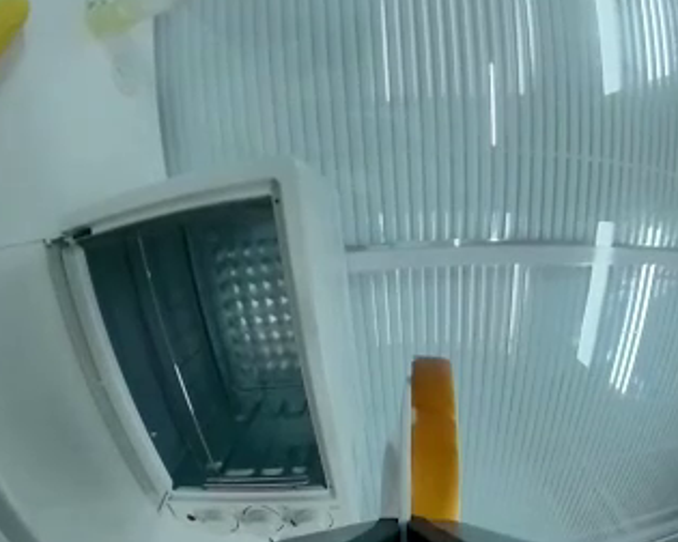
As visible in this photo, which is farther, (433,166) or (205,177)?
(433,166)

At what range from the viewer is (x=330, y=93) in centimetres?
49.3

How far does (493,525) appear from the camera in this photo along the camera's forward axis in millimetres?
624

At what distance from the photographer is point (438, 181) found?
49.9 cm

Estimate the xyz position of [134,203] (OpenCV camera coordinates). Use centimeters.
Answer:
(-17.3, -6.4, 26.8)

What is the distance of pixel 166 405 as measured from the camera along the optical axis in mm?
368

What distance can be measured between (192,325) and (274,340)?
135mm

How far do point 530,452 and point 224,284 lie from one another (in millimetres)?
727

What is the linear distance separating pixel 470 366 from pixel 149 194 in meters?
0.55

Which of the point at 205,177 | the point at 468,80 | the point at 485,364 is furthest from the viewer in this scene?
the point at 485,364

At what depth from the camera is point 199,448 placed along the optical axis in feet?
1.25

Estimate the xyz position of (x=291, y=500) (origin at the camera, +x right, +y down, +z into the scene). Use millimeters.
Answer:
(-63, 255, 309)

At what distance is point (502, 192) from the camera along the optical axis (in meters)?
0.49

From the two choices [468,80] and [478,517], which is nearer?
[468,80]

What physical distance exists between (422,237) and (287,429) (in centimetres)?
36.8

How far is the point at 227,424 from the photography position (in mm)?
478

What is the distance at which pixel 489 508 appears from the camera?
0.61 m

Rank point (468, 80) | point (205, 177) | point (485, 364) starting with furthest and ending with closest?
point (485, 364) → point (468, 80) → point (205, 177)

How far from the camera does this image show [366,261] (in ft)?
1.71

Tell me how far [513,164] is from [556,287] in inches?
8.87

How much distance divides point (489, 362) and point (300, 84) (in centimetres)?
56.7

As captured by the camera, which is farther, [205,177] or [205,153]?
[205,153]

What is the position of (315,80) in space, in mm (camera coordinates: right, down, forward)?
(-41, -291, 492)
